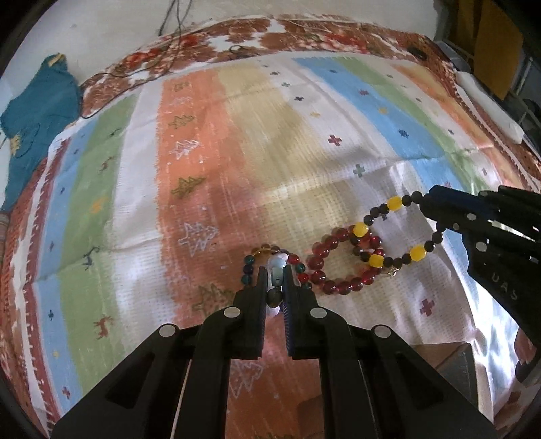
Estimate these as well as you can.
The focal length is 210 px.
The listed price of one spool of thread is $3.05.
[request] please estimate depth for the striped patterned cloth near (236, 152)
In mm, please. Leave out the unit.
[reply] 242
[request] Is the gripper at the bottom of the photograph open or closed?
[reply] Closed, or very nearly so.
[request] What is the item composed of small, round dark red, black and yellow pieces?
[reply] It is a string of beads resembling a necklace.
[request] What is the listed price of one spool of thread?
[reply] $3.05
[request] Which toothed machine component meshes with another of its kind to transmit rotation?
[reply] A gear
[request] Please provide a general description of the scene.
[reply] A surface is covered with a pastel striped cloth bearing small leaf and star motifs, with a reddish floral fabric visible around its edges. Strings of colourful beads lie near the centre, where a black gripper reaches in from the bottom. A teal fabric item is at the upper left, and another black mechanical arm extends in from the right.
